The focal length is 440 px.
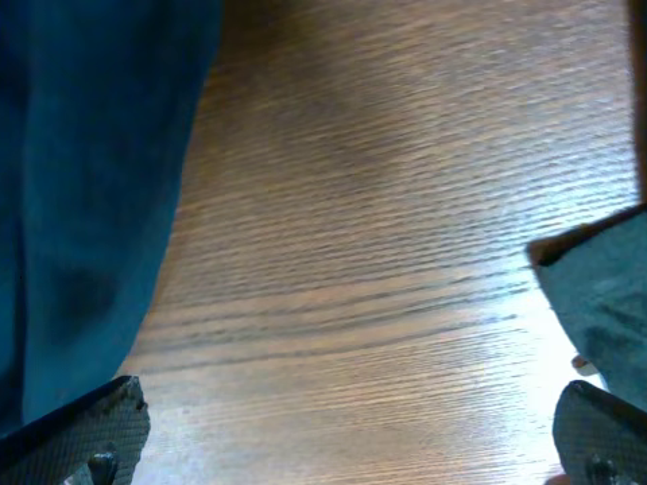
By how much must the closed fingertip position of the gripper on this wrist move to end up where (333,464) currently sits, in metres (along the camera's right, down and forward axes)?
(-0.001, 0.064, 0.100)

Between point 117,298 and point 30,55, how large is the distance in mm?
86

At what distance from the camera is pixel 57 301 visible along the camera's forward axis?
0.174m

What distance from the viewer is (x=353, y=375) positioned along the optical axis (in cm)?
17.4

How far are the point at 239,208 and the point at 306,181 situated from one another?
26mm

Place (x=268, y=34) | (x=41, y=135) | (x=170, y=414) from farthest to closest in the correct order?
(x=170, y=414) → (x=41, y=135) → (x=268, y=34)

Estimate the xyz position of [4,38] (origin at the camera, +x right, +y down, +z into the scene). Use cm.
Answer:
(-9.9, -6.4, 14.1)

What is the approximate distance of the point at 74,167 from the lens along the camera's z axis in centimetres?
15.4

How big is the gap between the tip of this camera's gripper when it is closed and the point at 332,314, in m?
0.070

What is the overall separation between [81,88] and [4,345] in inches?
4.68

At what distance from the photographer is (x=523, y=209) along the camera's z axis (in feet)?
0.458

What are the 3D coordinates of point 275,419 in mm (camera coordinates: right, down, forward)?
(-20, 76, 188)

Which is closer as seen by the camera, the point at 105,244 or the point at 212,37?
the point at 212,37

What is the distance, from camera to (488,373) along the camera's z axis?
166 mm

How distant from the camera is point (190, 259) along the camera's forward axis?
16.4cm

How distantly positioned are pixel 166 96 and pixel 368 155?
0.067 metres

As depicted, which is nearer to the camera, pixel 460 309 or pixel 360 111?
pixel 360 111

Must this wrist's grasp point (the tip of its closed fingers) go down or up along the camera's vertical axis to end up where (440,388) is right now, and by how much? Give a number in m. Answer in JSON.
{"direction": "down", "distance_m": 0.024}

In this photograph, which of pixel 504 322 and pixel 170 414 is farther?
pixel 170 414

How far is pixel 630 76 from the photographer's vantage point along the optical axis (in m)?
0.121

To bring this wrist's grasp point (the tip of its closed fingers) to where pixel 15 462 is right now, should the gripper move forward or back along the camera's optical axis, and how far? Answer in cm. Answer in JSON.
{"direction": "back", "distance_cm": 3.3}

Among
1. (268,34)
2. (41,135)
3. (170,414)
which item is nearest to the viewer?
(268,34)

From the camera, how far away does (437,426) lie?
179mm

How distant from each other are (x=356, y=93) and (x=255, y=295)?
8.1 cm

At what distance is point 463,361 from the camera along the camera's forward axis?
165mm

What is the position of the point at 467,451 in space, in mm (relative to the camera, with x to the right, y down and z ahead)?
(61, 90, 183)
